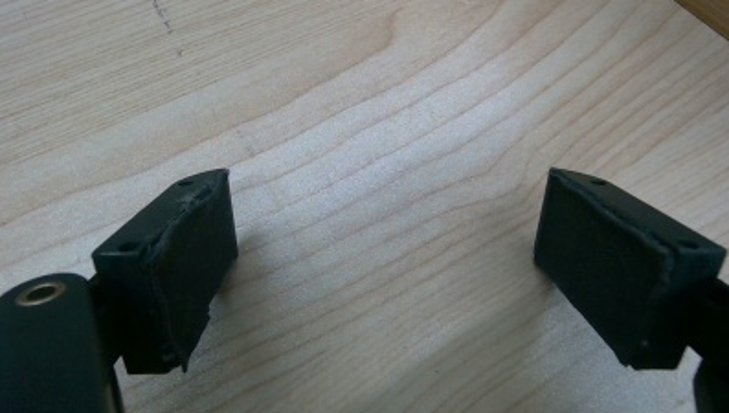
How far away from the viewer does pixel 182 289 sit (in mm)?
70

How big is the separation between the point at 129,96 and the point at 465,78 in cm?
10.4

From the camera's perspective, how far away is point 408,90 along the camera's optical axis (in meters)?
0.123

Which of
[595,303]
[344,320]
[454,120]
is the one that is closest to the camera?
[595,303]

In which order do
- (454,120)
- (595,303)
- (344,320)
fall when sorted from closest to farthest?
1. (595,303)
2. (344,320)
3. (454,120)

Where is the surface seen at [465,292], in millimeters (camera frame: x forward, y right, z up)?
(98, 25, -21)

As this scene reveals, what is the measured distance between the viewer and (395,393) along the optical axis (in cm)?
8.8

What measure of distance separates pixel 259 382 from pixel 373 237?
1.69 inches

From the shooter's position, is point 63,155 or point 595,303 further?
point 63,155

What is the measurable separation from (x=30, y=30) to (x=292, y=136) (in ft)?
0.324

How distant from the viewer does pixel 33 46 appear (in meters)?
0.126

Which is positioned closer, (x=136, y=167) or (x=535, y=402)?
(x=535, y=402)

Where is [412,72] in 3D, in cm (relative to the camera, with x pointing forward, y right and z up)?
(12.6, 1.5, 4.2)

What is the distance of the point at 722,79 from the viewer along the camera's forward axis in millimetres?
128

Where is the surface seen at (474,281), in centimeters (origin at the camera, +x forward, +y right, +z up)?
(9.9, 2.7, -1.9)

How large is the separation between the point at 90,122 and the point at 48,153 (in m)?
0.014

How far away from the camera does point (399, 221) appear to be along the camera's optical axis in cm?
10.5

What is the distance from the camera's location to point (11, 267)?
9.7 cm

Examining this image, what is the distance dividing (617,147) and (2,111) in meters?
0.182

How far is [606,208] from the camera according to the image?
7.0cm

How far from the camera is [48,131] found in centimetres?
11.3

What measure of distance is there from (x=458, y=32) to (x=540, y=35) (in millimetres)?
28
